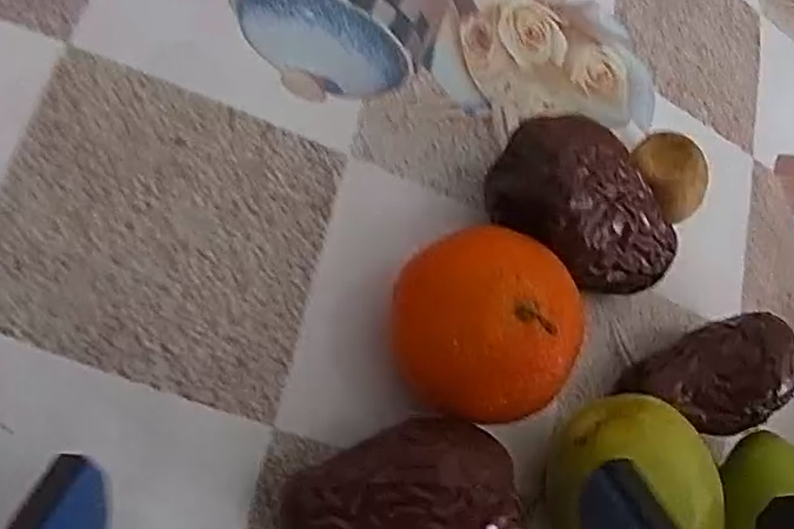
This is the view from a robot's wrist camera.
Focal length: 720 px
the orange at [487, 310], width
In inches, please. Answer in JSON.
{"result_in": 1.5}
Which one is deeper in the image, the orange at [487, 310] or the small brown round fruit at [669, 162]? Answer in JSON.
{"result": "small brown round fruit"}
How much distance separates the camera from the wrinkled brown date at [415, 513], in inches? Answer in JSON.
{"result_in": 4.7}
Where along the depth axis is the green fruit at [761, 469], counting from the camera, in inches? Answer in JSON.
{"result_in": 6.1}
